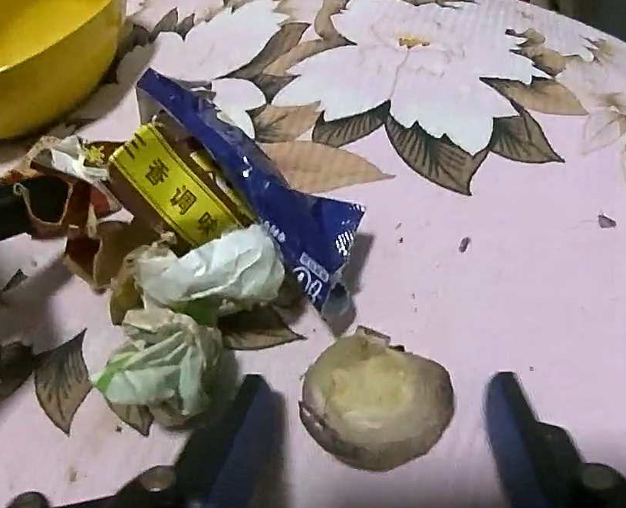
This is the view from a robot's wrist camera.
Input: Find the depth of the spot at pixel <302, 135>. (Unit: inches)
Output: It's about 7.2 inches away.
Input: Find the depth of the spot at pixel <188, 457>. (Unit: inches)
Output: It's about 3.4 inches away.
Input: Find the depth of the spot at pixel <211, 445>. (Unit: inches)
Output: It's about 3.6 inches away.
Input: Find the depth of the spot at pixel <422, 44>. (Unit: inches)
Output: It's about 7.4 inches away.
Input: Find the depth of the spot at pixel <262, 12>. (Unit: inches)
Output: It's about 9.0 inches away.
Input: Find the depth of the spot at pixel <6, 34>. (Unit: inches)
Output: It's about 9.9 inches away.
